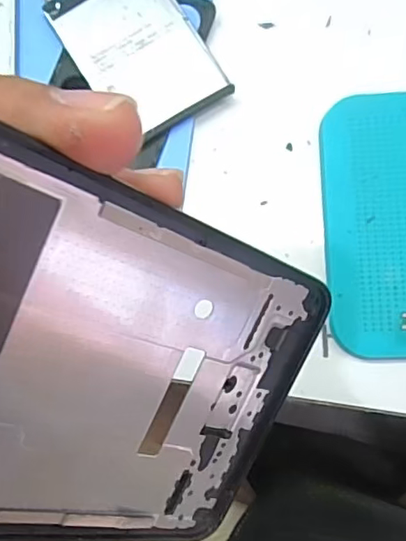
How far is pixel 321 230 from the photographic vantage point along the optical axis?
294 millimetres

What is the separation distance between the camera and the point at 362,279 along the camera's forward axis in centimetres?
28.4

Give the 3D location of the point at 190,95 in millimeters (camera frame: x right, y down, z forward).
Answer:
(-7, -91, 295)

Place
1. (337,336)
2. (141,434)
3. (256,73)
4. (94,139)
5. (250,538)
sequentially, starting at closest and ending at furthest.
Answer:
(94,139) → (141,434) → (337,336) → (256,73) → (250,538)

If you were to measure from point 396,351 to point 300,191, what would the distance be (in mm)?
97

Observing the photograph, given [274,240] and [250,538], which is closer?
[274,240]

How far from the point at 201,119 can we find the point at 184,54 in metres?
0.034

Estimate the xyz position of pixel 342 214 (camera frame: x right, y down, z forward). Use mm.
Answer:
(72, -28, 290)

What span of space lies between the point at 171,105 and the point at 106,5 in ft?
0.220

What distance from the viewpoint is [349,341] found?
27.7 centimetres

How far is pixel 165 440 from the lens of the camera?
0.393ft

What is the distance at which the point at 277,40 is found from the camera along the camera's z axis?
12.40 inches

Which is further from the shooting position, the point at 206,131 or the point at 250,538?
the point at 250,538

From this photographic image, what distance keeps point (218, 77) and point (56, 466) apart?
0.241 metres

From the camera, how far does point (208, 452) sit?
0.426ft

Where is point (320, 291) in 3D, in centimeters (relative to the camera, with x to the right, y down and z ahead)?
(2.8, 0.5, 13.3)

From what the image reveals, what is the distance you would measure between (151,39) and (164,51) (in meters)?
0.010

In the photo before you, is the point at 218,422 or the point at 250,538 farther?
the point at 250,538

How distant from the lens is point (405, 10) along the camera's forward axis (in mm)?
317

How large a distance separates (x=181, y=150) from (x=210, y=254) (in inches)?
7.75

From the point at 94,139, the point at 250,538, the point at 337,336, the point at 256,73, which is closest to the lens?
the point at 94,139

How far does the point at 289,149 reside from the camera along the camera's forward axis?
0.304m

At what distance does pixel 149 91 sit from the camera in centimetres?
29.3
